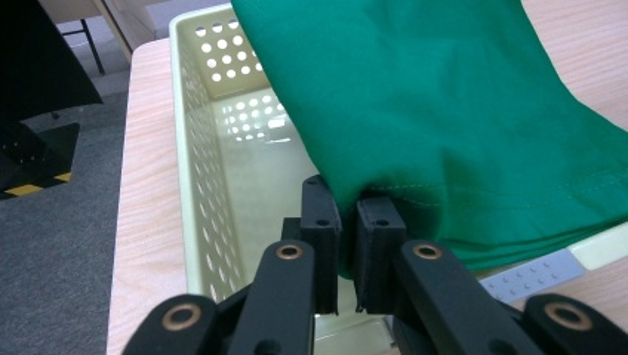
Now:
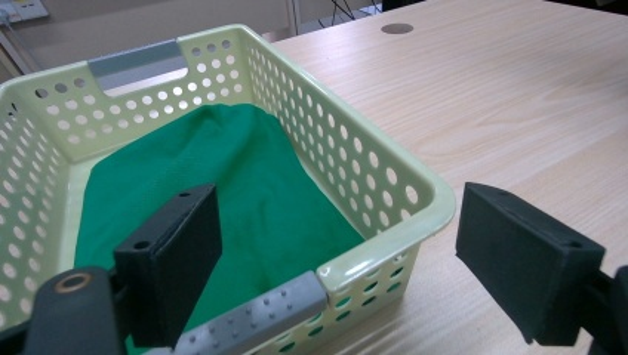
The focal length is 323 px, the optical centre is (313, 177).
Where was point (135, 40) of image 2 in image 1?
out of view
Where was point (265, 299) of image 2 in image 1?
[531, 268]
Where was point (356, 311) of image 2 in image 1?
hidden
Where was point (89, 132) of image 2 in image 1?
[230, 72]
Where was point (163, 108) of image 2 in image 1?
hidden
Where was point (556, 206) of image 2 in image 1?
out of view
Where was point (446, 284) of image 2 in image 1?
[600, 266]
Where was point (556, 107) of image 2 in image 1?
out of view
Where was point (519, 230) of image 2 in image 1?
on the gripper
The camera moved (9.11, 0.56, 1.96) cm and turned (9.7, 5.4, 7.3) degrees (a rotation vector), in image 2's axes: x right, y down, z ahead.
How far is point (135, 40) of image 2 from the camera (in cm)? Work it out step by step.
Same point in image 1: out of view, so can't triangulate
Estimated depth ≈ 141.7 cm
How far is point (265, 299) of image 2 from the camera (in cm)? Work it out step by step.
Same point in image 1: (531, 268)
Lens distortion: small
Corrected for the turn = (531, 268) rotated by (-9.7, -5.4, -7.3) degrees = (513, 296)
Shift in x = 513 - 265 = 248 px
Pixels from centre = 513 - 313 = 200 px
Depth = (focal length × move right - pixels from centre × move ahead) / shift = (323 × 9.11 - 200 × 1.96) / 248 = (2942.53 - 392) / 248 = 2550.53 / 248 = 10.3 cm
